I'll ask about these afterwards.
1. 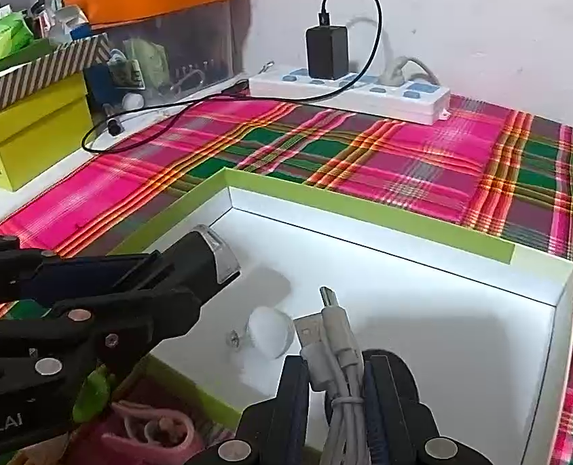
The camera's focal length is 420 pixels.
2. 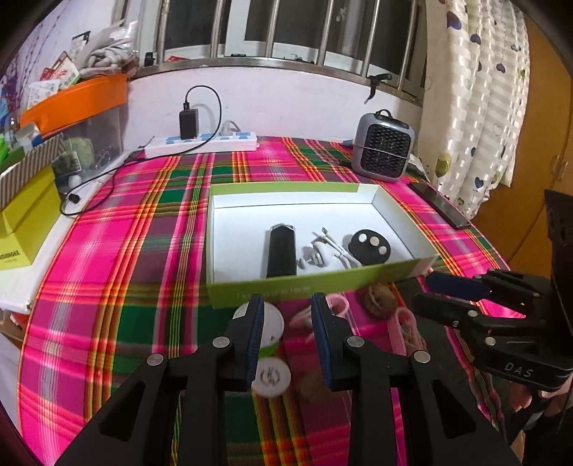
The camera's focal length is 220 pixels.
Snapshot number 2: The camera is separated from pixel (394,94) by 51.3 centimetres.
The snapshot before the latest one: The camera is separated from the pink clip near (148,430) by 16.5 centimetres.
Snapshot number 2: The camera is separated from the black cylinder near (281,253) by 19.9 centimetres.
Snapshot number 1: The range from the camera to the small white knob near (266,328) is 19.7 centimetres.
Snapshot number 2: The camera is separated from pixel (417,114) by 56.4 centimetres.
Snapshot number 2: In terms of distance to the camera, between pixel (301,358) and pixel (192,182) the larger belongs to pixel (192,182).
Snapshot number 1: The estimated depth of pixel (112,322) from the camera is 12.1 centimetres.
